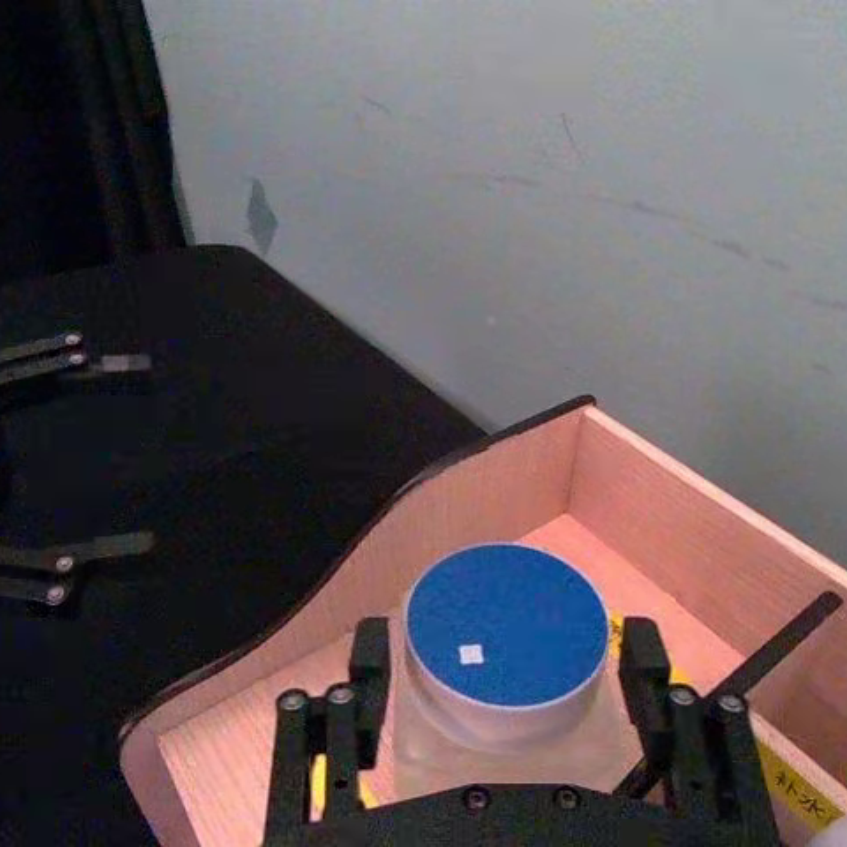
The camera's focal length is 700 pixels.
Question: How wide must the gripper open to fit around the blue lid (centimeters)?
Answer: 4.2 cm or so.

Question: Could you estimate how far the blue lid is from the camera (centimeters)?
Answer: 14.8 cm from the camera.

